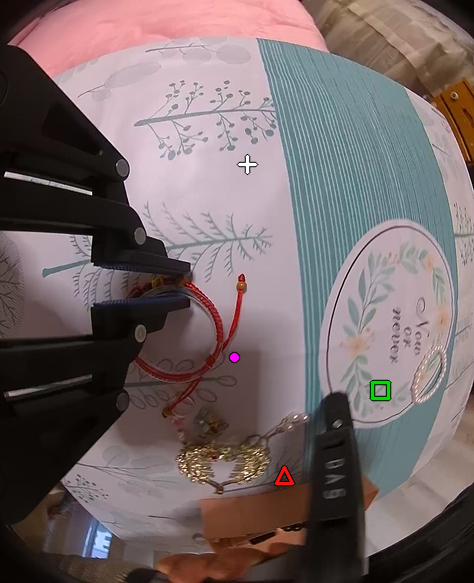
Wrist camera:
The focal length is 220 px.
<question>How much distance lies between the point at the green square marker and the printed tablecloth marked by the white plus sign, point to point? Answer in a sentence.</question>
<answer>As the crow flies, the point at the green square marker to the printed tablecloth marked by the white plus sign is 8.6 inches.</answer>
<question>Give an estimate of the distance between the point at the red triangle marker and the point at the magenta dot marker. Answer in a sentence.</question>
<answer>Going straight from the point at the red triangle marker to the point at the magenta dot marker covers 5.4 inches.</answer>
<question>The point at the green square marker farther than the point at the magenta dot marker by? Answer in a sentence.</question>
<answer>With the point at the magenta dot marker set to zero depth, the point at the green square marker sits at 1.0 inches.</answer>
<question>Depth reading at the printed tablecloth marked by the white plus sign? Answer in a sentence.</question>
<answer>From the viewpoint of this photo, the printed tablecloth marked by the white plus sign is 5.3 inches away.</answer>
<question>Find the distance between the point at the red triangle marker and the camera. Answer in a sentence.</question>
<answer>The camera sees the point at the red triangle marker at a depth of 5.9 inches.</answer>
